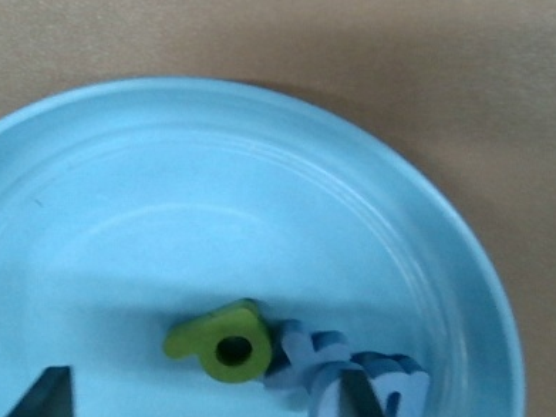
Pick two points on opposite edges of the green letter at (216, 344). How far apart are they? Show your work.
Actual size ≈ 2.3 cm
Endpoints: (205, 316), (233, 382)
Size in the image = √((233 - 205)² + (382 - 316)²) = 72 px
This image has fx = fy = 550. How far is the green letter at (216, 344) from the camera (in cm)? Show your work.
Depth = focal length × actual size / size in the image = 550 × 2.3 / 72 = 17.6 cm
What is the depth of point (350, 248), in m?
0.17
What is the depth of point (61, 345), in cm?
18.9
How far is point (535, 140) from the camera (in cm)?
16.4
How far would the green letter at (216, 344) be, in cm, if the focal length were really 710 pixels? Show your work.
Depth = focal length × actual size / size in the image = 710 × 2.3 / 72 = 22.7 cm
